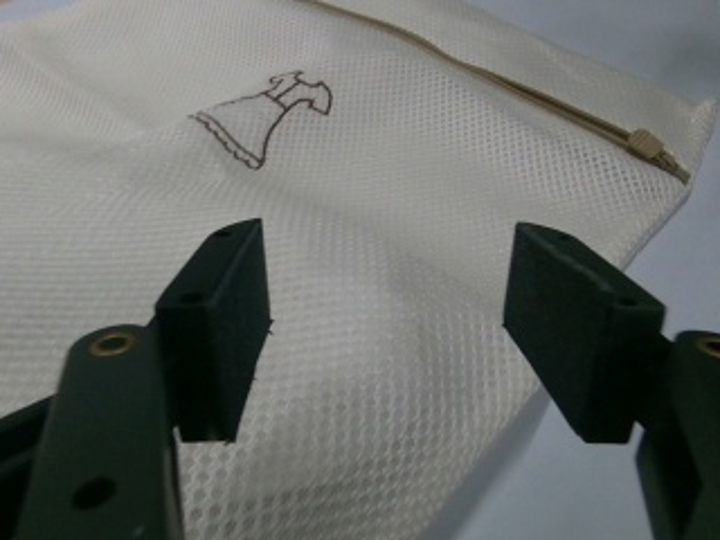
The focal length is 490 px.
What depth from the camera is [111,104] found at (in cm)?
27.4

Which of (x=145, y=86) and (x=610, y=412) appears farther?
(x=145, y=86)

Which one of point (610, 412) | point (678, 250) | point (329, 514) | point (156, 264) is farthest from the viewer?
point (678, 250)

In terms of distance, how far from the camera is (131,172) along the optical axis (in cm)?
21.4

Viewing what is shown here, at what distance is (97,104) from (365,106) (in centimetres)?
15.2

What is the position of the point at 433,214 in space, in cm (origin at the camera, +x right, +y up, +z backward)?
(3.5, 2.6, -23.3)

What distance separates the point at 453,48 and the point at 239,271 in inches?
10.84

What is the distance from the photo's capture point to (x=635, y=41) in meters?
0.342

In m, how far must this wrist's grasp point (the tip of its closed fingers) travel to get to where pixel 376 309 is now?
0.056

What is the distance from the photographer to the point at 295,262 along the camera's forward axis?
0.587 feet

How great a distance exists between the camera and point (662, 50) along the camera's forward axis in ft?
1.103

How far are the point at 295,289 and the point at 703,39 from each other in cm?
36.4

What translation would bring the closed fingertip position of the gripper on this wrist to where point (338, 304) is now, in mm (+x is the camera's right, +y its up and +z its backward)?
(-16, -10, -55)

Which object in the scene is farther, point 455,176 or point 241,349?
point 455,176

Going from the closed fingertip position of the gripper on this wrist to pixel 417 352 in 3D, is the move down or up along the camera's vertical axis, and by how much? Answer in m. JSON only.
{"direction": "down", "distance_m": 0.025}

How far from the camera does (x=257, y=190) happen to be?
21.4 cm

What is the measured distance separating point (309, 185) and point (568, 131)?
144 millimetres

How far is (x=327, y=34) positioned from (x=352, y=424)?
0.257 metres

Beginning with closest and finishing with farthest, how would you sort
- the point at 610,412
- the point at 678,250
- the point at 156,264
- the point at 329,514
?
the point at 610,412 < the point at 329,514 < the point at 156,264 < the point at 678,250

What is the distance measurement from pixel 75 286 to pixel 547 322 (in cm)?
14.2

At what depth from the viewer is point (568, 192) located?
0.245 m

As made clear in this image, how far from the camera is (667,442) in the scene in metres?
0.071

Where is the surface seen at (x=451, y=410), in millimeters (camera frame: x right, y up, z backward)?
(29, -44, -153)

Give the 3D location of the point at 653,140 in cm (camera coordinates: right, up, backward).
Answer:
(15.1, 6.7, -25.2)

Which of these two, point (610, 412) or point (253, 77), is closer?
point (610, 412)

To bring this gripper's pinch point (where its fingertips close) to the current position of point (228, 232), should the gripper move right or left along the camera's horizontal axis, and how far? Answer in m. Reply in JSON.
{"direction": "left", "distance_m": 0.036}

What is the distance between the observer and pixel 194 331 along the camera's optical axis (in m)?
0.077
